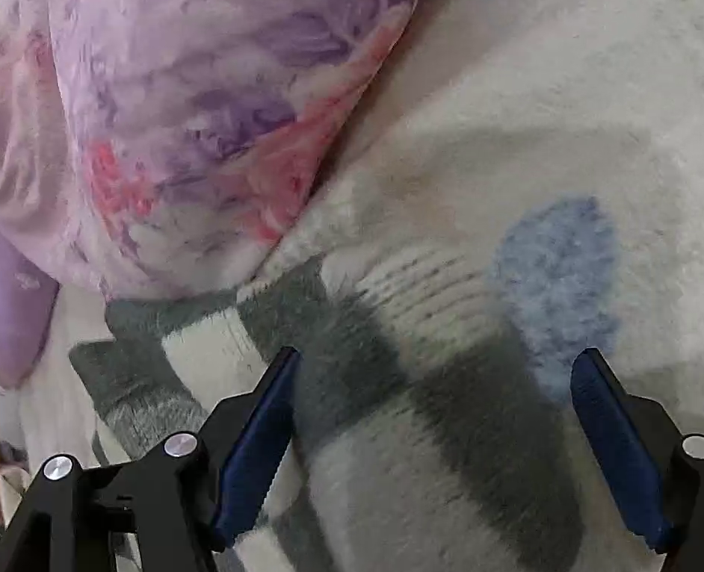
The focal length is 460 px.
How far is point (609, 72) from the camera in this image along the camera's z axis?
3.84 inches

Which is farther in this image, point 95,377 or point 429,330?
point 95,377

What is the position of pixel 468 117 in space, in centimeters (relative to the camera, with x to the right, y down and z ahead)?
(3.4, -5.0, 12.7)

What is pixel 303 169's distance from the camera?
15.5 centimetres

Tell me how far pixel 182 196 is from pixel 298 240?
48 mm

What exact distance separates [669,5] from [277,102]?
114 mm

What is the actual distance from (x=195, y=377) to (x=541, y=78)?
15.8cm

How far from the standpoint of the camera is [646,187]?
94 millimetres

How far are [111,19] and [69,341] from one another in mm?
430

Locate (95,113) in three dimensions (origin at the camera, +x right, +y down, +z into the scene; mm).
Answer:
(-94, -57, 138)

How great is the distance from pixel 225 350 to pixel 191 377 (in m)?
0.022

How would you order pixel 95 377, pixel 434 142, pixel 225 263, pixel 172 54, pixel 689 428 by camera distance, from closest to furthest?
pixel 689 428 < pixel 172 54 < pixel 434 142 < pixel 225 263 < pixel 95 377

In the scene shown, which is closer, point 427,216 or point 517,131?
point 517,131

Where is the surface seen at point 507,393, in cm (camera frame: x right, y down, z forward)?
(4.0, 3.0, 11.7)

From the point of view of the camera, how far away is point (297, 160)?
0.490ft

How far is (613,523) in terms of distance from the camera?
0.097 m

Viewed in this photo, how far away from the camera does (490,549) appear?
115 mm

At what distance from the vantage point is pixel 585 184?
0.104 metres

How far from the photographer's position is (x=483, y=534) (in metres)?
0.116

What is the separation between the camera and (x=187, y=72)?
11.4cm

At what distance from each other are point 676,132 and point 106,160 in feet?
0.592

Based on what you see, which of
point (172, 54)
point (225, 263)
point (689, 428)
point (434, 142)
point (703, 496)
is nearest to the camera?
point (703, 496)

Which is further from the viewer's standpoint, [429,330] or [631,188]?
[429,330]
